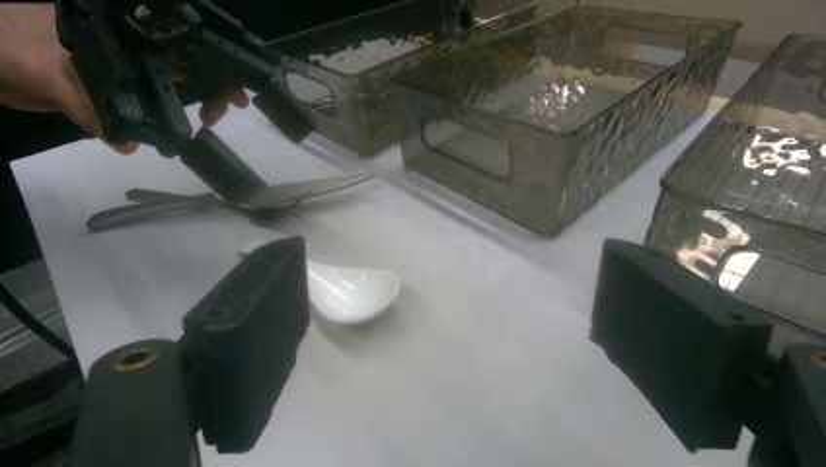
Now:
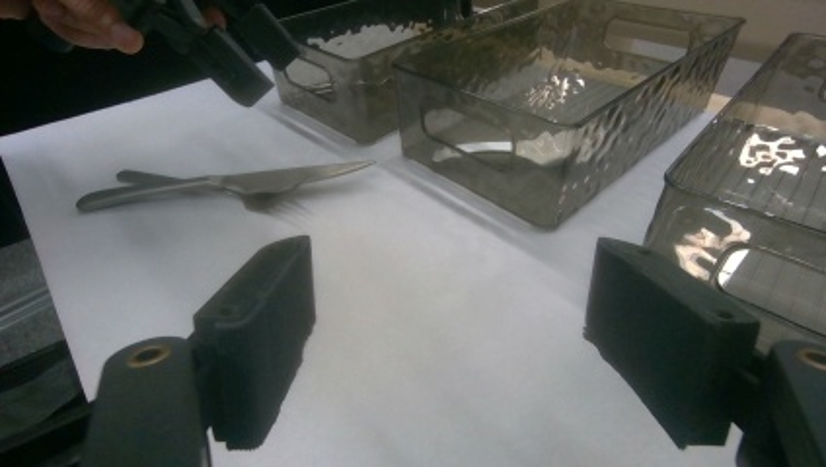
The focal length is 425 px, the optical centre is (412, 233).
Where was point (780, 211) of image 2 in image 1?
[782, 212]
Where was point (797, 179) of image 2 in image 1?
[800, 180]
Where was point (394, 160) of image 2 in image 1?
[396, 172]
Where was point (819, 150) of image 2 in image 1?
[821, 150]
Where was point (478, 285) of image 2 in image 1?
[480, 293]
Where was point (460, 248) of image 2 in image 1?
[462, 257]
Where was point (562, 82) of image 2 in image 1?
[561, 90]
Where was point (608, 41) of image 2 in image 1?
[606, 48]
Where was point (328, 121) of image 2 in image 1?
[330, 135]
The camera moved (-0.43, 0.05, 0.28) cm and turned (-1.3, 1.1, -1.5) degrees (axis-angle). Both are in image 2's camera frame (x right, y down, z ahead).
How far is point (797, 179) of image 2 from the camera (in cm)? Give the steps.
In image 1: (800, 180)
Lens distortion: small
With the camera's turn undone = (800, 180) rotated by (1.3, -1.1, 1.5) degrees = (788, 181)
Shift in x = 788 - 797 = -9 px, too small to triangulate
Depth by eye ≈ 30.6 cm
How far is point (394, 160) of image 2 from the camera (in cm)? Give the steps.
In image 1: (396, 172)
Lens distortion: small
With the camera's turn undone = (396, 172) rotated by (1.3, -1.1, 1.5) degrees = (389, 162)
Shift in x = 389 - 394 = -5 px, too small to triangulate
Depth by eye ≈ 35.4 cm
